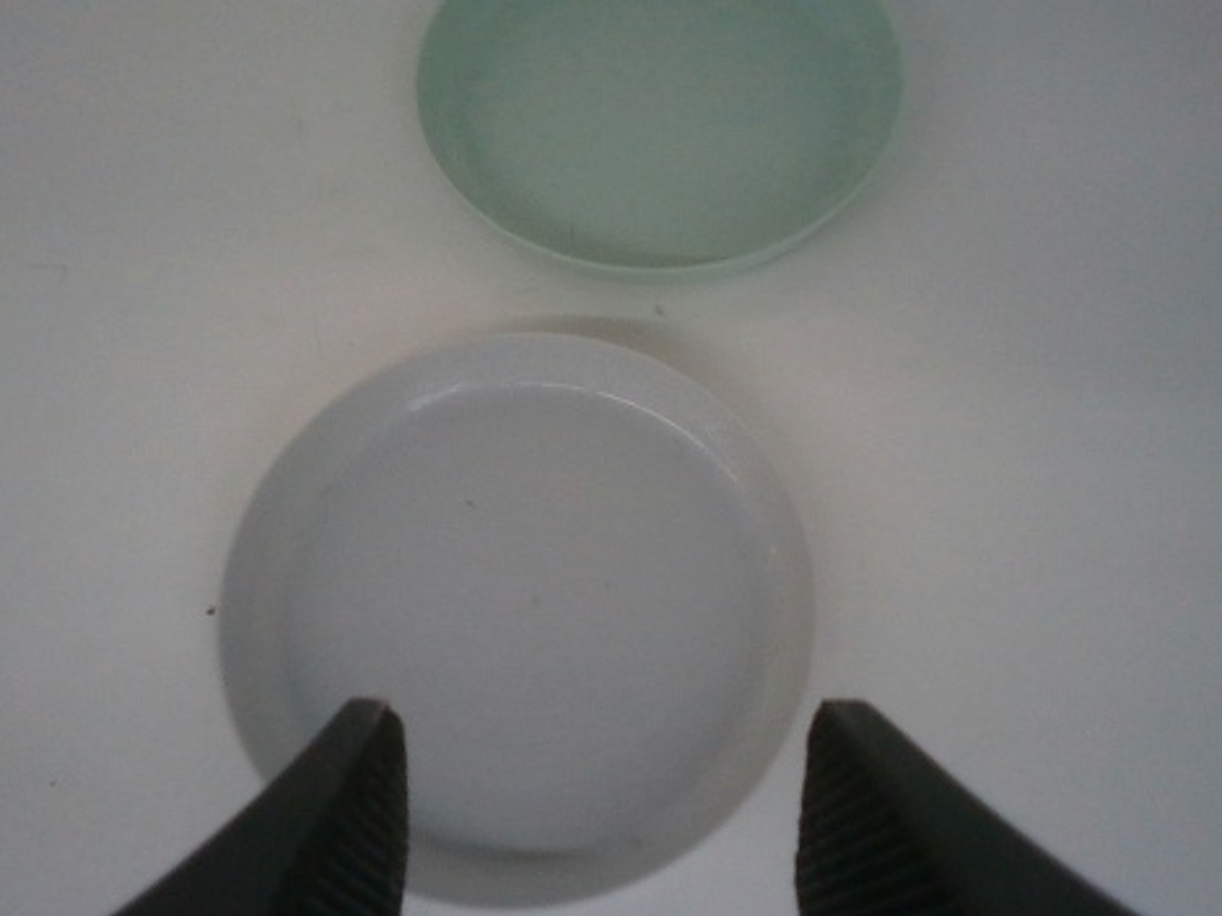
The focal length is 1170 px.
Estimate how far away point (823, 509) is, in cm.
38.4
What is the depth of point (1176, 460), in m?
0.38
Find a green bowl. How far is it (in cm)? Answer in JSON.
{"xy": [660, 118], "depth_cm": 45.5}
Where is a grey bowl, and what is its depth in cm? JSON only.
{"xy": [515, 611], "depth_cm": 37.7}
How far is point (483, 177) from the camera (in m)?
0.45
